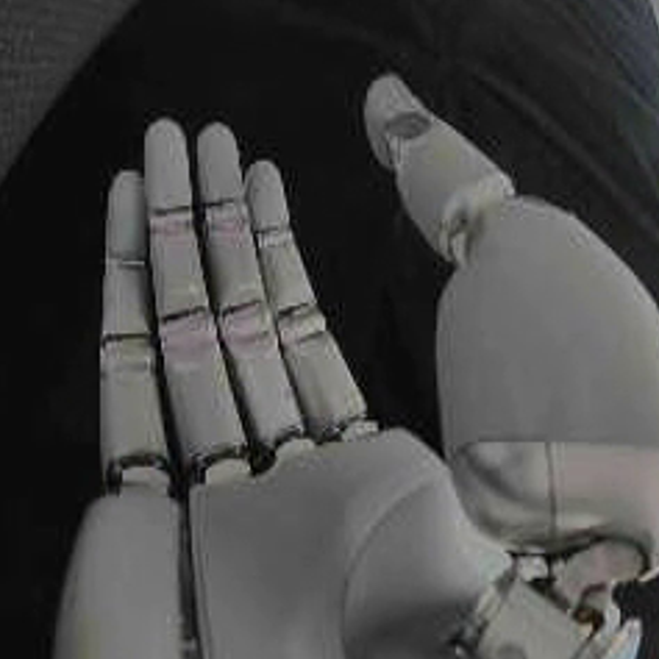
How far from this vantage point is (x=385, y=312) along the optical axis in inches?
27.44

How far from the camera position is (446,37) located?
0.853m

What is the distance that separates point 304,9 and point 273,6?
73 mm

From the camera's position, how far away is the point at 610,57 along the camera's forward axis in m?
1.223

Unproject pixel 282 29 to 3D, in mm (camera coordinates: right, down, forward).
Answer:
(-115, -501, 685)

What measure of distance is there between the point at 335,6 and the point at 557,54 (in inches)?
36.24

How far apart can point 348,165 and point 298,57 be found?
22.1cm

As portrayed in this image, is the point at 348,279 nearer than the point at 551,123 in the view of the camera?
Yes

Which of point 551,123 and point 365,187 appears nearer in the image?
point 365,187

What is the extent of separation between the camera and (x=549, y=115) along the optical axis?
3.207 feet

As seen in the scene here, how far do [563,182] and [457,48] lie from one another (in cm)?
46.6

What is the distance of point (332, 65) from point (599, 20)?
5.220 ft

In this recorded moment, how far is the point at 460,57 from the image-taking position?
862 mm

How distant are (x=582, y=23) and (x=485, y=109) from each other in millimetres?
965

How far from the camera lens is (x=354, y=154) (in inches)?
27.98

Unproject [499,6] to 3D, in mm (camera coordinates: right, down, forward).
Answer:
(561, -848, 961)

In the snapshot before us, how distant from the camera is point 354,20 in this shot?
29.67 inches

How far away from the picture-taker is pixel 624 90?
3.995ft

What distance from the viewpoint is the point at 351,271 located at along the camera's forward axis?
2.243 feet

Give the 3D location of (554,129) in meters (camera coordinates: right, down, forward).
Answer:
(0.719, -0.488, 0.977)
